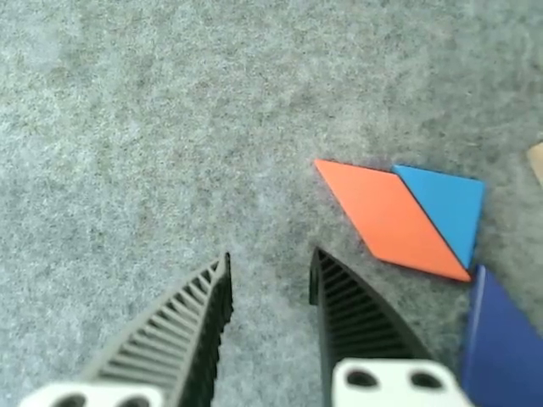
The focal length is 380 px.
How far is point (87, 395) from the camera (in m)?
0.070
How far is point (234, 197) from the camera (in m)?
0.168
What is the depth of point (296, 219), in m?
0.162
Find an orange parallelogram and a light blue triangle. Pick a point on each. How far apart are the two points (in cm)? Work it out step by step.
Orange parallelogram: pixel (390, 222), depth ≈ 14.8 cm
Light blue triangle: pixel (447, 209), depth ≈ 14.6 cm
Gap in the image plane ≈ 2.1 cm
Depth gap = 14.8 - 14.6 = 0.2 cm
Straight-line distance = √(gap in the image plane² + depth gap²) = √(2.1² + 0.2²) = 2.1 cm
